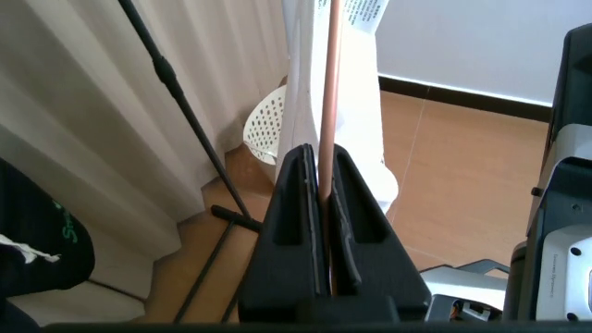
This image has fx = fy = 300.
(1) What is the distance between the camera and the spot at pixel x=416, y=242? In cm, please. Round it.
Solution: 115 centimeters.
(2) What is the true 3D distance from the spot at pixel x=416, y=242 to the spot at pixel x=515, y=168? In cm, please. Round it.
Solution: 55 centimeters.
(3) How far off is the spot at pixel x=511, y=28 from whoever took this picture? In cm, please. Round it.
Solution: 111 centimeters.
